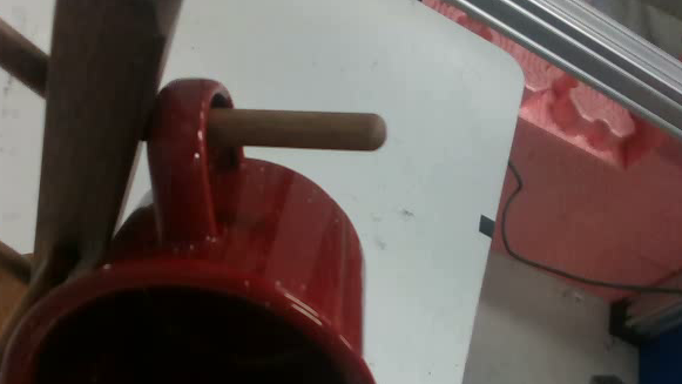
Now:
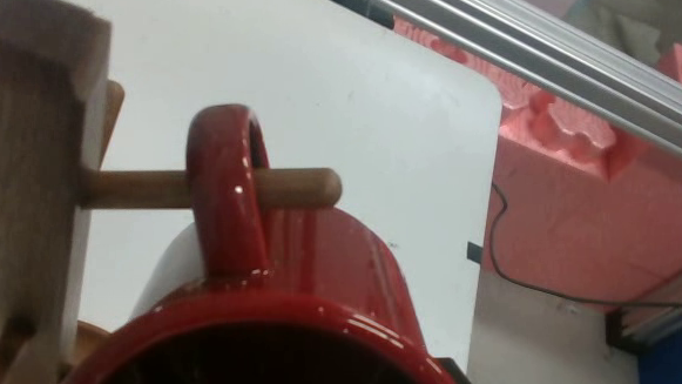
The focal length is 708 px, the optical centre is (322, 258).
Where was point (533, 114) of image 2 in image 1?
[554, 98]
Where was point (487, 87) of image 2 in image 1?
[511, 66]
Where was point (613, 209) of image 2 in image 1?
[626, 199]
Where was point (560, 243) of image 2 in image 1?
[571, 230]
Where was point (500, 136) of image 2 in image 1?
[520, 118]
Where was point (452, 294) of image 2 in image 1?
[462, 265]
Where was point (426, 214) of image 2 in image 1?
[442, 186]
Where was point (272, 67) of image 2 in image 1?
[301, 31]
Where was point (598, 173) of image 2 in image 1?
[614, 161]
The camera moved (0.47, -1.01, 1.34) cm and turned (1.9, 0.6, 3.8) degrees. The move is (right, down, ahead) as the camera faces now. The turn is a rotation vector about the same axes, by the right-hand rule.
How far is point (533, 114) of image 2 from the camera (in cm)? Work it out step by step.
Match in image 1: (554, 98)
Lens distortion: small
Corrected for the turn = (554, 98) rotated by (-1.9, -0.6, -3.8) degrees = (534, 108)
Parallax in y = 108 - 114 = -6 px, too small to triangulate
Estimated depth ~ 108.2 cm
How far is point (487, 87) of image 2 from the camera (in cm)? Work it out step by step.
Match in image 1: (511, 66)
Lens distortion: small
Corrected for the turn = (511, 66) rotated by (-1.9, -0.6, -3.8) degrees = (489, 80)
Parallax in y = 80 - 87 = -7 px, too small to triangulate
Estimated depth ~ 68.9 cm
